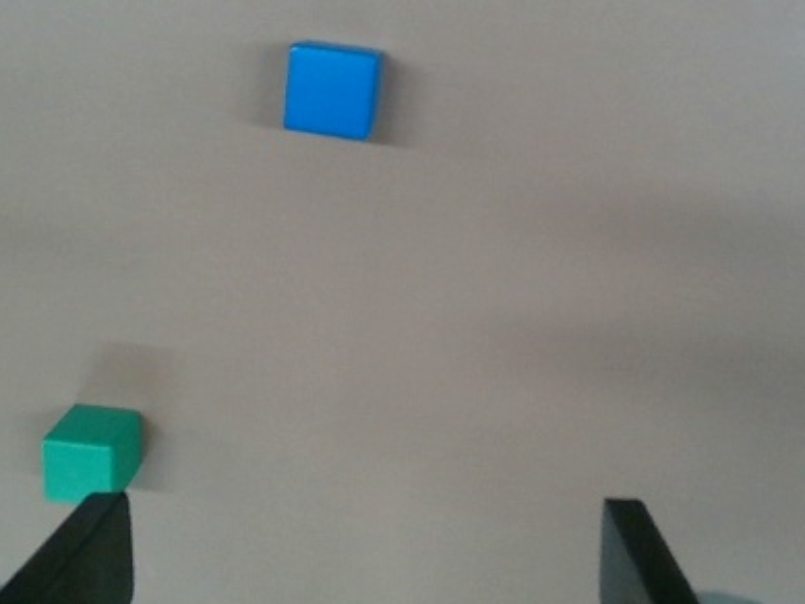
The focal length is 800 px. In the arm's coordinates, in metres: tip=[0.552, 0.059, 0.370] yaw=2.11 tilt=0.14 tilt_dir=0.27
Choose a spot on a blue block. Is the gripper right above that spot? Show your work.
Blue block: at (332, 87)
Spot straight below the gripper: (425, 177)
Offset right in the picture: about -0.054 m
Offset up in the picture: about 0.062 m
Picture right, in the arm's axes = (cos(yaw), sin(yaw)) = (cos(2.11), sin(2.11)) = (-0.513, 0.858)
Picture up, in the arm's axes = (-sin(yaw), cos(yaw)) = (-0.858, -0.513)
Move = offset right * picture right + offset up * picture up = -0.054 * (-0.513, 0.858) + 0.062 * (-0.858, -0.513) = (-0.025, -0.078) m
Goal = tip + move = (0.552, 0.059) + (-0.025, -0.078) = (0.527, -0.019) m
Length of the move = sqrt((-0.025)^2 + (-0.078)^2) = 0.082 m
Lined up (within 0.02 m)? 0.082 >= 0.02, so no
